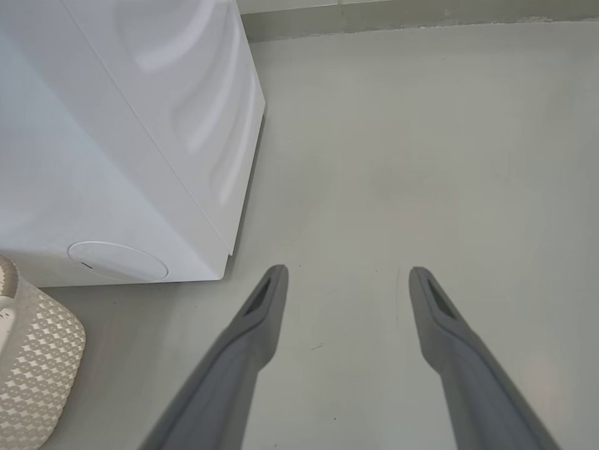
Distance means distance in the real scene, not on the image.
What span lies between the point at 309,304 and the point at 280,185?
0.20 meters

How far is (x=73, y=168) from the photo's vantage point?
9.75 inches

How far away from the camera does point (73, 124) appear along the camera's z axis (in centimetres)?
21.2

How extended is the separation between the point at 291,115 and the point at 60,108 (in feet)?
1.42

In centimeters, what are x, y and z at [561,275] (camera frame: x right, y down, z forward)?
(30.7, 6.0, 32.1)

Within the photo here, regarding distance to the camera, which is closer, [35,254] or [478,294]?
[478,294]

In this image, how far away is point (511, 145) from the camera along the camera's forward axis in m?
0.45

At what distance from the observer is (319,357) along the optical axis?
0.34 metres

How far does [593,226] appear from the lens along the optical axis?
343mm

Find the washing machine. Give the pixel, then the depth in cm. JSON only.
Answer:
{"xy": [64, 125], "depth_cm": 21.5}

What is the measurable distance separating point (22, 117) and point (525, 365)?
465 millimetres

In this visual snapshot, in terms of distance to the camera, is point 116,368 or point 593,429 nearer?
point 593,429

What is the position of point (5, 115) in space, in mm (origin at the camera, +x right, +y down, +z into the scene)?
(-189, -70, 210)

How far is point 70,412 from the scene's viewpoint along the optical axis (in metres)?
0.37

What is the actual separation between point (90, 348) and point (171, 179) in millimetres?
266

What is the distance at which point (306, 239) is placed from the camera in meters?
0.43

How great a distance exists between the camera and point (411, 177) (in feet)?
1.48

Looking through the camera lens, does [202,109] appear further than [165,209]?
Yes
